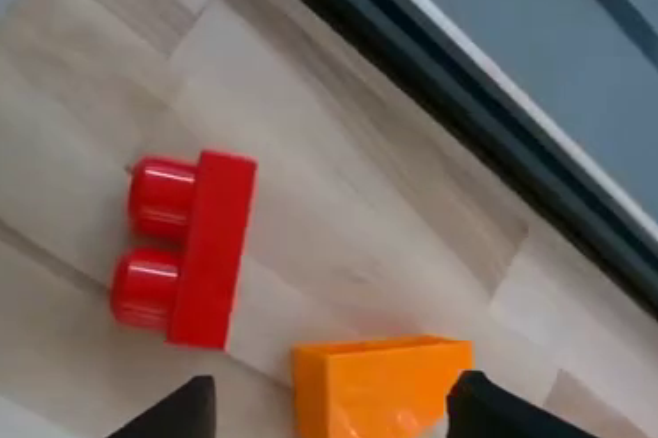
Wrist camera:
Q: If the gripper were lined up over the orange block seen at 376,403 but meant to reach the red block seen at 188,249, which way should it shift in the image, left or right?
A: Left.
Q: In a Ken Burns effect going from the orange block seen at 376,403 to the red block seen at 188,249, does the view drift right or left?
A: Left.
